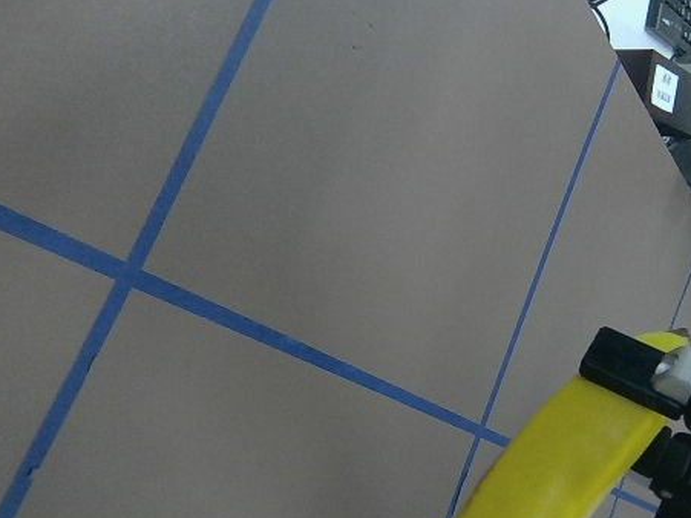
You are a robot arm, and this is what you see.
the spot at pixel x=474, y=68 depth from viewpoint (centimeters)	53.9
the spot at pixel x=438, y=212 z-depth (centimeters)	54.1
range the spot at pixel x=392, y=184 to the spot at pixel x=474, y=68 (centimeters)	12.3
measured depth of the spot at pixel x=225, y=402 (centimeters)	42.7
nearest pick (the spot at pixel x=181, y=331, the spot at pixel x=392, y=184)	spot at pixel x=181, y=331
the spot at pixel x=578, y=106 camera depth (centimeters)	66.4
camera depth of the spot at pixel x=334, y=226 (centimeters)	46.4
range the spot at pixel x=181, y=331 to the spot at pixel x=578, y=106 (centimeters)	45.1
